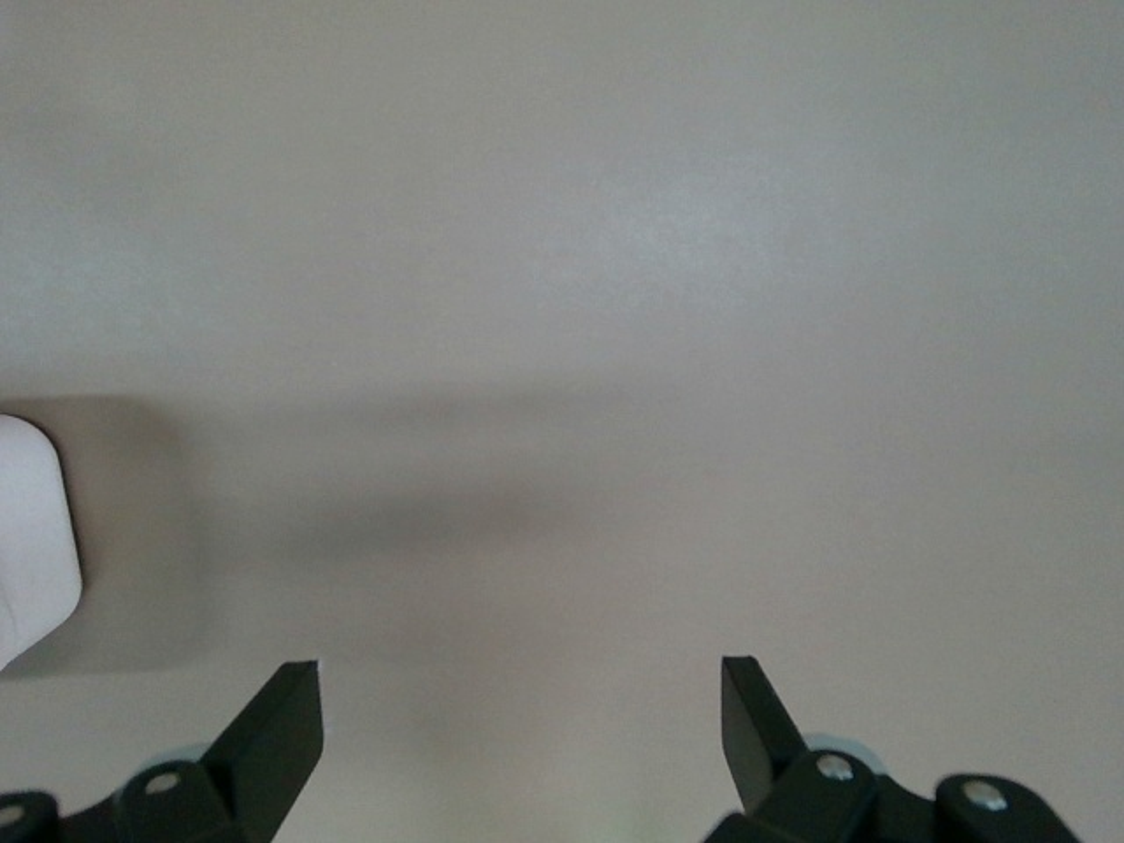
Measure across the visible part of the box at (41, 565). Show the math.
Physical size ≈ 17.2 cm
Endpoints: (41, 431), (41, 640)
Apparent size = 640 - 431 = 209 px
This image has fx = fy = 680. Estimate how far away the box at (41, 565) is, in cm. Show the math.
Distance = focal length * physical size / apparent size = 680 * 17.2 / 209 = 56.0 cm
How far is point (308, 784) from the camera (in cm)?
64.2
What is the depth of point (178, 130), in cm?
53.8
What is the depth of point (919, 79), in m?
0.519
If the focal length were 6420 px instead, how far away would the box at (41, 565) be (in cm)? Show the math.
Distance = focal length * physical size / apparent size = 6420 * 17.2 / 209 = 528.3 cm
